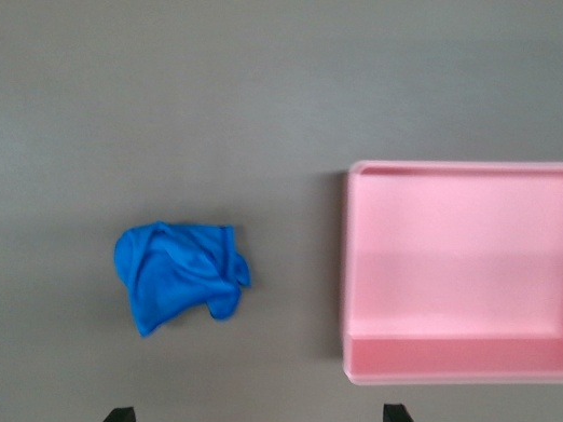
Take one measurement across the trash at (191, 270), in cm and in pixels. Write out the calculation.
Physical size ≈ 14.8 cm
Opposite edges: (124, 284), (245, 259)
Size in the image = √((245 − 124)² + (284 − 259)²) = 124 px
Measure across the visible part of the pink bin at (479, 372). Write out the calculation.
Physical size ≈ 26.2 cm
Opposite edges: (486, 163), (486, 381)
Size in the image = 381 − 163 = 218 px
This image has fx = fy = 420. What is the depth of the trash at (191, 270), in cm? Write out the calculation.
Depth = focal length × physical size ÷ size in the image = 420 × 14.8 ÷ 124 = 50.1 cm
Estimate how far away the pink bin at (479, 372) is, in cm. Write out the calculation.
Depth = focal length × physical size ÷ size in the image = 420 × 26.2 ÷ 218 = 50.5 cm
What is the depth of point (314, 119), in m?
0.496
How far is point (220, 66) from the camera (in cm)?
48.1
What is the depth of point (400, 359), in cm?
51.9
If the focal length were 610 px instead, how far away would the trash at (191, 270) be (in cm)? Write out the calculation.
Depth = focal length × physical size ÷ size in the image = 610 × 14.8 ÷ 124 = 72.8 cm
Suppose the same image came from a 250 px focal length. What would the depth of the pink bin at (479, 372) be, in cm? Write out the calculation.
Depth = focal length × physical size ÷ size in the image = 250 × 26.2 ÷ 218 = 30.0 cm
